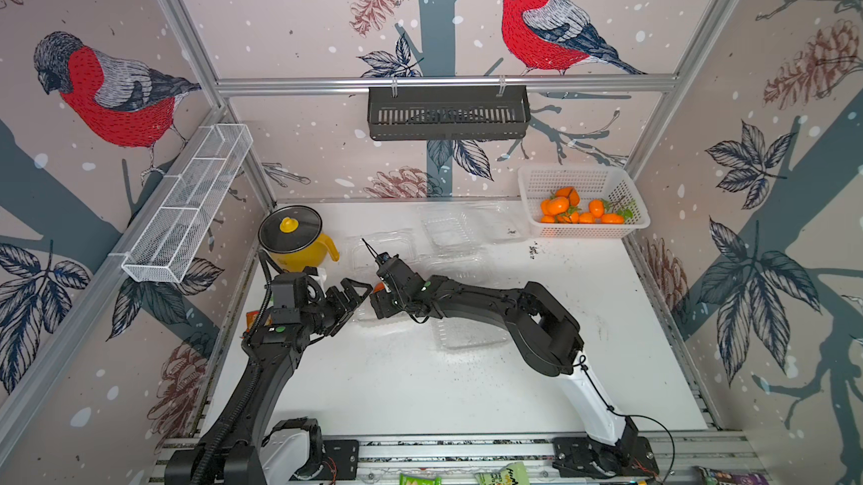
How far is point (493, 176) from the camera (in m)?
1.221
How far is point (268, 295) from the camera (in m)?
0.650
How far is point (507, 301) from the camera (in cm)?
60.1
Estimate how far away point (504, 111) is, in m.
0.957
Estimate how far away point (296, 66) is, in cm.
92.2
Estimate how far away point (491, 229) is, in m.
1.152
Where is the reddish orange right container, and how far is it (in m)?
(571, 193), 1.143 m
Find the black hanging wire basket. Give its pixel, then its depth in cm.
(493, 112), 95.6 cm
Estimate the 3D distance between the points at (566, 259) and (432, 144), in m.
0.532
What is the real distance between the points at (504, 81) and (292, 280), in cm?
69.8
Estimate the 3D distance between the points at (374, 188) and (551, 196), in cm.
58.7
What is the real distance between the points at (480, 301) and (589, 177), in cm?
79.4
